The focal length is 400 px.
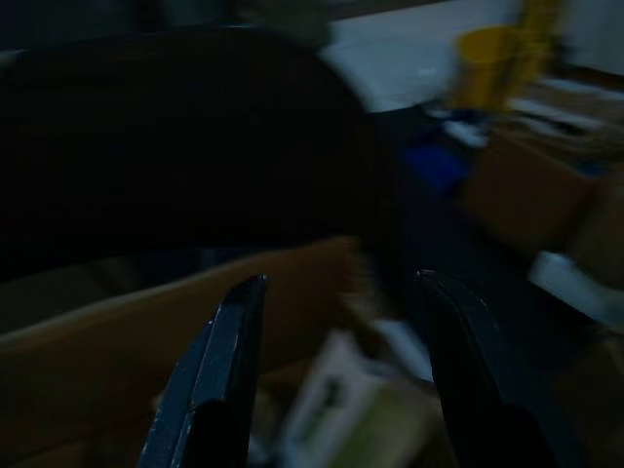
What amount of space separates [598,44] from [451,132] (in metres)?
0.38

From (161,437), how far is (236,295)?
34mm

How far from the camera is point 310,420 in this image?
0.29 m

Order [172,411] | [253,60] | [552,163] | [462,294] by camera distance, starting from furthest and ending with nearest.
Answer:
[552,163] > [253,60] > [462,294] > [172,411]

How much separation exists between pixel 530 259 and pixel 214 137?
2.719ft

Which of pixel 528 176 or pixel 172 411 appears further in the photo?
pixel 528 176

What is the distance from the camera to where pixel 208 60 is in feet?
0.91

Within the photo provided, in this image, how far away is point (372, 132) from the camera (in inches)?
11.58

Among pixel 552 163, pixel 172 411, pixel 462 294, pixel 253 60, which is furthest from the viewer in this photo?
pixel 552 163

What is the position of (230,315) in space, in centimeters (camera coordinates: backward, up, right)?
(-8.4, -1.9, -1.7)

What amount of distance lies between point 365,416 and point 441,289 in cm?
19.3

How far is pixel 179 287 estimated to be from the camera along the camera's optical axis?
29.7cm

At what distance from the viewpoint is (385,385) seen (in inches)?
9.69

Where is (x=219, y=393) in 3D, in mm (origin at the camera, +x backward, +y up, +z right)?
(-68, -28, -16)

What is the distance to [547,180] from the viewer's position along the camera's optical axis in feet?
2.71

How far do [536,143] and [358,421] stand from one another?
0.78 m

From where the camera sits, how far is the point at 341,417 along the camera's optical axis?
0.878 ft

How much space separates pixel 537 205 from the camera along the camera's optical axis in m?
0.85

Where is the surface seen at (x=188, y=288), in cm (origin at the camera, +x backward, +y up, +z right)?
(-29.7, -4.5, -9.2)

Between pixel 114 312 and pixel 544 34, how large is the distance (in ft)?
3.52

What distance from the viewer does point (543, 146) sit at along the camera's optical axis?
821mm

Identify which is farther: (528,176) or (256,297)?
(528,176)

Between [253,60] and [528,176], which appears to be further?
[528,176]
